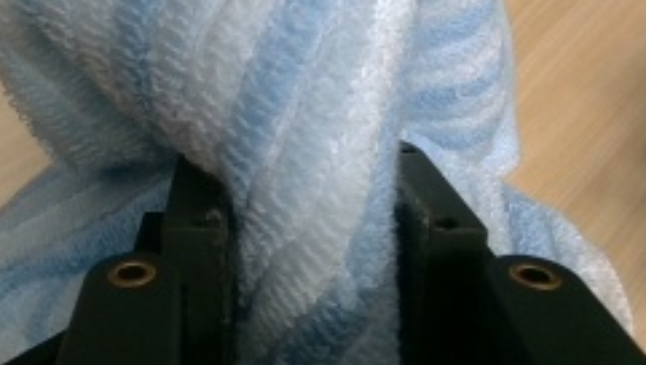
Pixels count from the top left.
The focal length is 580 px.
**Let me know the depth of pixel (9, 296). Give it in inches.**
3.6

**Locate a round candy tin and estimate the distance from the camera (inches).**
Not in this picture

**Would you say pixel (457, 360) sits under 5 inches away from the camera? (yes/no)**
Yes

